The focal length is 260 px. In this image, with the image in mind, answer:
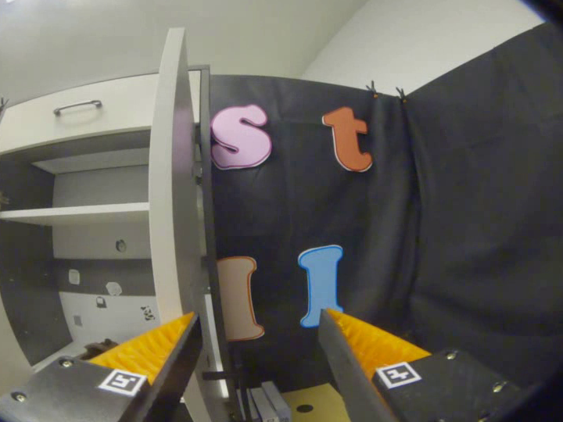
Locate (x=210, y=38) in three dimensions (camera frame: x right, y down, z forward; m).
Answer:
(-0.485, -1.479, 1.422)

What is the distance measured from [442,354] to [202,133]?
0.425 m

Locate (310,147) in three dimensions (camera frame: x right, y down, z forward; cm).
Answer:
(9.1, -22.3, 75.5)

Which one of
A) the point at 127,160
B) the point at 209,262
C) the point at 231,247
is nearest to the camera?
the point at 209,262

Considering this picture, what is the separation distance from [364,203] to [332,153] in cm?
20.7

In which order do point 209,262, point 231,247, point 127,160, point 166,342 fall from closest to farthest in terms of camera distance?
point 166,342 → point 209,262 → point 127,160 → point 231,247

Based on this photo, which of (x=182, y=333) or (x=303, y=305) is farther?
(x=303, y=305)

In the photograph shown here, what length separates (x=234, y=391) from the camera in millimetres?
376

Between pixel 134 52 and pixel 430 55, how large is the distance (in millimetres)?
1905

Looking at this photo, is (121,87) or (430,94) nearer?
(121,87)

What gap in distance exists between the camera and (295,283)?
70.1 cm

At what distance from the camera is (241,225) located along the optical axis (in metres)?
0.683

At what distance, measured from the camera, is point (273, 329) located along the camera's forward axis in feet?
2.214

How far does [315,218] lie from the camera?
731 millimetres

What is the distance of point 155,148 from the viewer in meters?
0.135

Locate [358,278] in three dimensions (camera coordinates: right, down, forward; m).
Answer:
(0.247, 0.240, 0.746)

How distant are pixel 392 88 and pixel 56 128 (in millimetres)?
1381

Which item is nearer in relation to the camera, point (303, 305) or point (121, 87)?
point (121, 87)

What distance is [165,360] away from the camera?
3.27 inches

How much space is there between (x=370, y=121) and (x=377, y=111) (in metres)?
0.077

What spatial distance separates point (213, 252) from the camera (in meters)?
0.357

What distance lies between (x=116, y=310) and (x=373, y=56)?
6.095ft

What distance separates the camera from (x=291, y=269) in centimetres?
70.0
